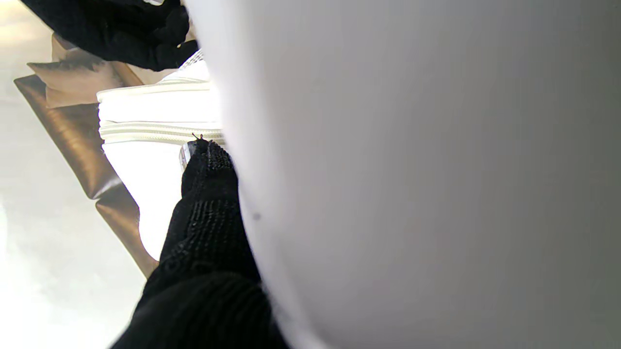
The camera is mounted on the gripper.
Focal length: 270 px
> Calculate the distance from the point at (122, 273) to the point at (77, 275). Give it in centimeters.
They're about 6.0 cm apart.
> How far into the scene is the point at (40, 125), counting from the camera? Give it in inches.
Somewhere near 20.5 in.
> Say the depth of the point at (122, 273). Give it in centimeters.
Roughly 40.9 cm.
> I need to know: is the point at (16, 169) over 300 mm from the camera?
yes
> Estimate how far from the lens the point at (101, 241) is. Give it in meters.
The depth is 0.424 m.
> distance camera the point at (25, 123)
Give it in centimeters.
It's roughly 51.3 cm from the lens.
